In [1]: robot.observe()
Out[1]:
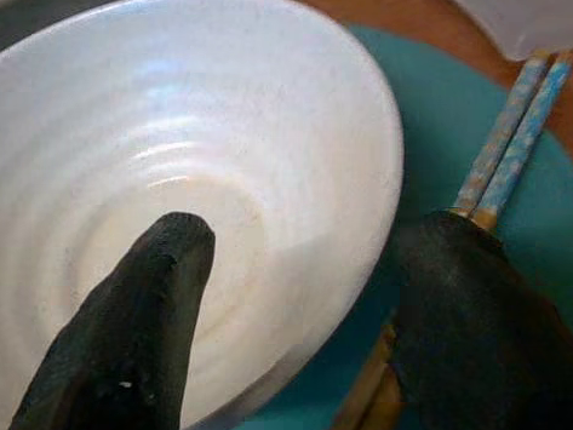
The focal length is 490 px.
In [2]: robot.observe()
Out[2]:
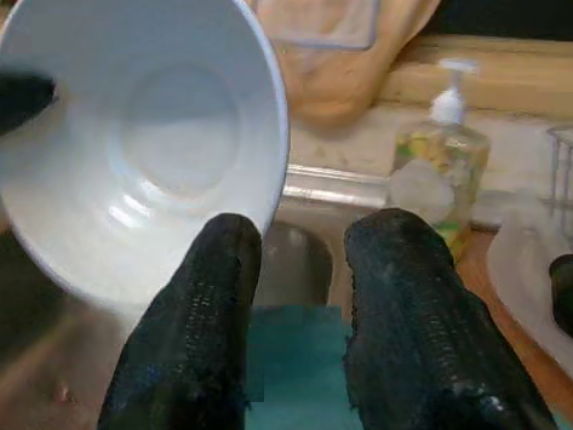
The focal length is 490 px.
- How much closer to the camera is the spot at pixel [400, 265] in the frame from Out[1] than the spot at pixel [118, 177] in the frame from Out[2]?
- 194 millimeters.
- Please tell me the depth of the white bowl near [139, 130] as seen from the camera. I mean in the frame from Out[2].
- ~283 millimeters.
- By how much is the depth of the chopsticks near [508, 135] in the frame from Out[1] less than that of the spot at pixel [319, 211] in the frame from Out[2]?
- 389 millimeters.
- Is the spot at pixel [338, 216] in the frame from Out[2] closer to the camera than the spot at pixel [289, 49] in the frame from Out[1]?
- No.
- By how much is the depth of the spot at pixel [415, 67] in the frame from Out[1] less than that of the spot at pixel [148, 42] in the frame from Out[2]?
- 75 millimeters.
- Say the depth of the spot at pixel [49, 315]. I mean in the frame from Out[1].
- ~167 millimeters.
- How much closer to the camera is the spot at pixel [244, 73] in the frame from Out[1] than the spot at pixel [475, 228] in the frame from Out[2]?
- 361 millimeters.
